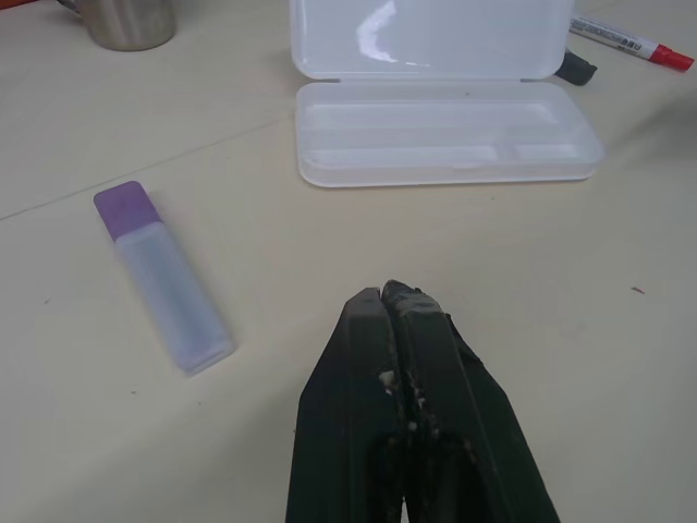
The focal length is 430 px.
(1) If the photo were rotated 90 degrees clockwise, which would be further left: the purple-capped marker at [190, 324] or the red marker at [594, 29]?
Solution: The purple-capped marker
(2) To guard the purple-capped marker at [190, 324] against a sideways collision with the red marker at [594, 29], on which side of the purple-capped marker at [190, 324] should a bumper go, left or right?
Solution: Right
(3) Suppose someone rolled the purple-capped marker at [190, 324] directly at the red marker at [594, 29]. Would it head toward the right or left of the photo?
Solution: Right
